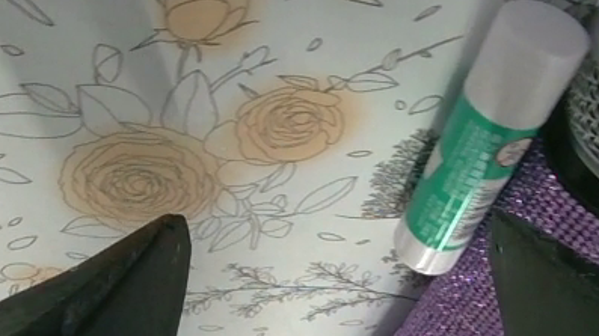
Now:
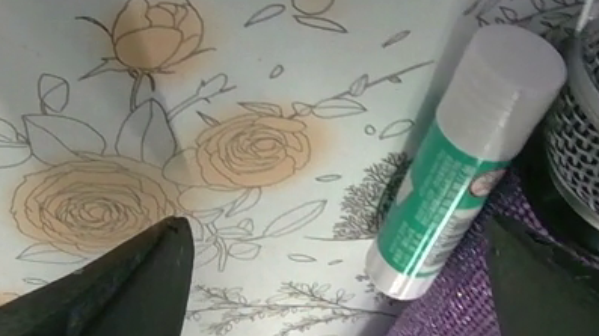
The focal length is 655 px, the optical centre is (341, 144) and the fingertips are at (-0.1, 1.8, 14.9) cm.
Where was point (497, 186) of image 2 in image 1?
[523, 155]
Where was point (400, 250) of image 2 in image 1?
[428, 223]
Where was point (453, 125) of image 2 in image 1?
[481, 96]
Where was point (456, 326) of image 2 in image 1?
[476, 309]
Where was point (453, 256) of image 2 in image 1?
[478, 231]
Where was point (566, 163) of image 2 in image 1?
[589, 129]
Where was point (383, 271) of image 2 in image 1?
[411, 246]
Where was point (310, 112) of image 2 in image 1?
[345, 86]
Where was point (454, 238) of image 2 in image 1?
[481, 210]
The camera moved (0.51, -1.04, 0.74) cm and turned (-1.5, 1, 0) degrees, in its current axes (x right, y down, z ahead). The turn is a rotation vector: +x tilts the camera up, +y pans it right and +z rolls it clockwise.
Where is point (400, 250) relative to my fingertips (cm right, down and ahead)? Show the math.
In image 1: (428, 223)
Lens distortion: small
Without the rotation = (428, 223) rotated by (1.5, -1, 0) degrees = (416, 206)
Disparity in y = 206 - 250 = -44 px
Pixels from centre = 206 - 144 = 62 px
Depth = (focal length × move down - pixels from centre × move ahead) / disparity = (655 × (-1.04) - 62 × 0.74) / (-44) = (-681.2 - 45.88) / (-44) = -727.08 / (-44) = 16.5 cm
Right of the camera = (x - centre x) × depth / focal length = (400 - 341) × 16.5 / 655 = 1.5 cm
Down from the camera = (y - centre y) × depth / focal length = (250 - 144) × 16.5 / 655 = 2.7 cm
Offset = (right, down, depth) - fingertips = (1.5, 2.7, 16.5) - (-0.1, 1.8, 14.9) = (1.6, 0.9, 1.6) cm
Between the fingers? maybe
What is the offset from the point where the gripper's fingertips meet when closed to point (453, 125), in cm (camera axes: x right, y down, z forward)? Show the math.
In image 1: (481, 96)
Lens distortion: small
Without the rotation = (481, 96) rotated by (1.5, -1, 0) degrees = (469, 79)
Disparity in y = 79 - 125 = -46 px
Pixels from centre = 79 - 144 = -65 px
Depth = (focal length × move down - pixels from centre × move ahead) / disparity = (655 × (-1.04) - (-65) × 0.74) / (-46) = (-681.2 - (-48.1)) / (-46) = -633.1 / (-46) = 13.8 cm
Right of the camera = (x - centre x) × depth / focal length = (453 - 341) × 13.8 / 655 = 2.4 cm
Down from the camera = (y - centre y) × depth / focal length = (125 - 144) × 13.8 / 655 = -0.4 cm
Offset = (right, down, depth) - fingertips = (2.4, -0.4, 13.8) - (-0.1, 1.8, 14.9) = (2.5, -2.2, -1.1) cm
Between the fingers? no
